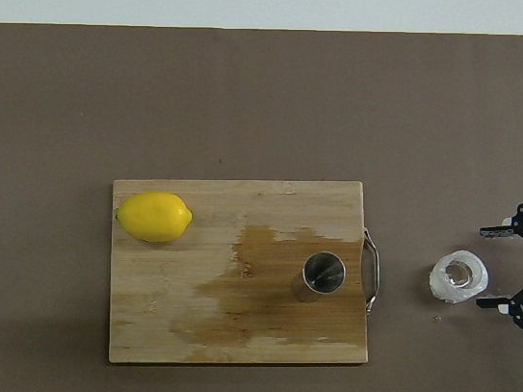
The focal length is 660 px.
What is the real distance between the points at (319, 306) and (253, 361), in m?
0.111
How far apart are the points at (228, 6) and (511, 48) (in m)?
0.405
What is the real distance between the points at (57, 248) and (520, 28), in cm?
72.1
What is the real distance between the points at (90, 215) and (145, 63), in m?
0.232
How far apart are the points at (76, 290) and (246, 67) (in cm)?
38.9
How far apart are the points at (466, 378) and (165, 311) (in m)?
0.404
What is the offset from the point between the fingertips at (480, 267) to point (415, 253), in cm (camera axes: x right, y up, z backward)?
-6.7, 2.0, -5.1
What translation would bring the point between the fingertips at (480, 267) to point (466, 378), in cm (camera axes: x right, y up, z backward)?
-0.8, -14.6, -2.4
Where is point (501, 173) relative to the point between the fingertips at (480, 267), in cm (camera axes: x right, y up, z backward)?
5.4, 12.9, -6.2
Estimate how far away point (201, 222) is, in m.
0.873
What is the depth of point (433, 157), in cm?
90.8
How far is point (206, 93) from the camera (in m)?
0.924
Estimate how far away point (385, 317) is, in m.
0.881
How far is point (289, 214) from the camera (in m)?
0.880
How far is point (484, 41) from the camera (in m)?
0.935
